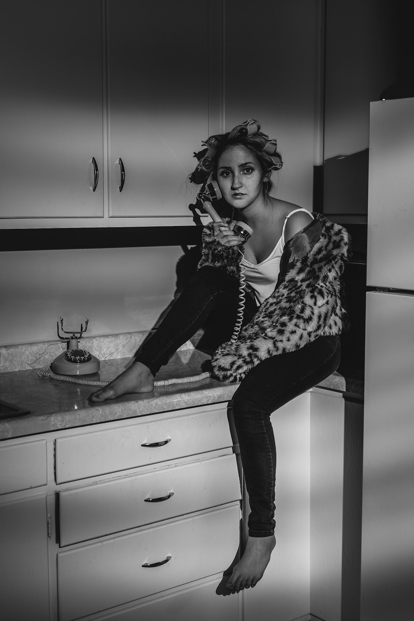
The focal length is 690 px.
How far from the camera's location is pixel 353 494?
2.13 meters

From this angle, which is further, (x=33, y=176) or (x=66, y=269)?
(x=66, y=269)

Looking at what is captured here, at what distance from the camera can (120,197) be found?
215 cm

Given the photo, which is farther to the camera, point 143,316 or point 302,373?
point 143,316

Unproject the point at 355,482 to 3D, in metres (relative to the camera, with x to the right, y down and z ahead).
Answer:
(0.46, 0.53, 2.13)

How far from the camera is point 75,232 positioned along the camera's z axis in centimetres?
246

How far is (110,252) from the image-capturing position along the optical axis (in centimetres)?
254

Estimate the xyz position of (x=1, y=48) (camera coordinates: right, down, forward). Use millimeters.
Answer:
(-561, -718, 1879)

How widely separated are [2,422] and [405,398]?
3.44 ft

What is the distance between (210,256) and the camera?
2.33 metres

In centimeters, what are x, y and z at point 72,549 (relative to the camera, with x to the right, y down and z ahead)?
(-35, 63, 180)

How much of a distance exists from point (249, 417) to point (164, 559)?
0.47m

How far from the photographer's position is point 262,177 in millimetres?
2297

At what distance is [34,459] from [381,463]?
3.12 feet

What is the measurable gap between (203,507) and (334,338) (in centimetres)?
66

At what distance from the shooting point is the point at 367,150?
2518 mm

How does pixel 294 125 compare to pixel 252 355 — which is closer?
pixel 252 355

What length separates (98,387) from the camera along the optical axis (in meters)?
2.10

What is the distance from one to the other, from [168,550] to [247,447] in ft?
1.21

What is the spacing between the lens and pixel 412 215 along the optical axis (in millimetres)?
1773

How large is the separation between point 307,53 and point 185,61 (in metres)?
0.57
